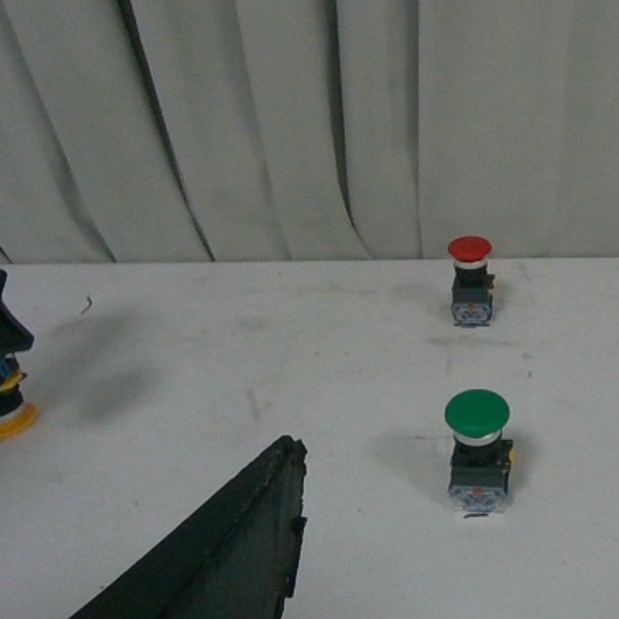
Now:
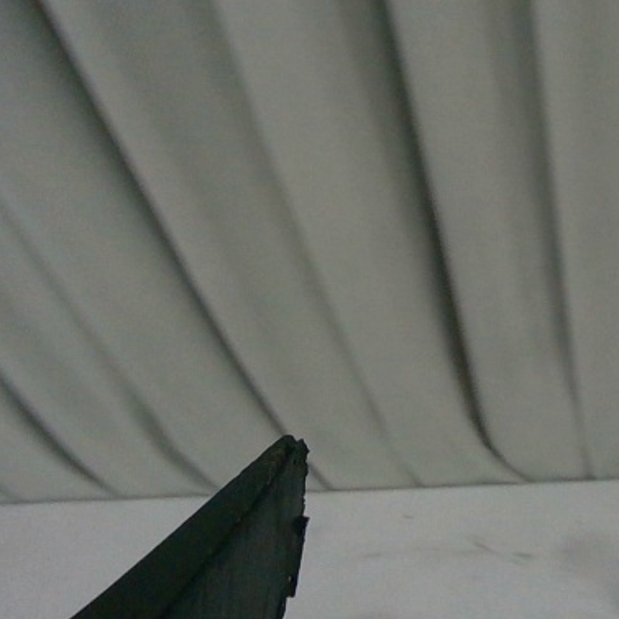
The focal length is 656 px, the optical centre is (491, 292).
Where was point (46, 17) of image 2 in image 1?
out of view
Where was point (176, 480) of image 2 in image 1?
[76, 244]
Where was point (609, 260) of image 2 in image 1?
[449, 66]
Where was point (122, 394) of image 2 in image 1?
[46, 151]
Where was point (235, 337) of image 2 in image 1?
[167, 99]
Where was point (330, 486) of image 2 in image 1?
[215, 257]
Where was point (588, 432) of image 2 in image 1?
[423, 210]
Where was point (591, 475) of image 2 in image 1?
[421, 253]
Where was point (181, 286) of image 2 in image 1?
[127, 52]
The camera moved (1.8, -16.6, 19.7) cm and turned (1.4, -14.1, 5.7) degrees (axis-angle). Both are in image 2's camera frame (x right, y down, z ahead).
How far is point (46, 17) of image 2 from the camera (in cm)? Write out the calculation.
Same point in image 1: out of view, so can't triangulate
Depth by eye ≈ 33.6 cm
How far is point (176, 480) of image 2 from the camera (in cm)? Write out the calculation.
Same point in image 1: (76, 244)
Lens distortion: small
Without the rotation = (76, 244) rotated by (-1.4, 14.1, -5.7) degrees = (274, 294)
Parallax in y = 294 − 480 = -186 px
Pixels from centre = 294 − 292 = 2 px
Depth = (focal length × move down − pixels from centre × move ahead) ÷ parallax = (656 × (-16.6) − 2 × 19.7) ÷ (-186) = (-10889.6 − 39.4) ÷ (-186) = -10929 ÷ (-186) = 58.8 cm
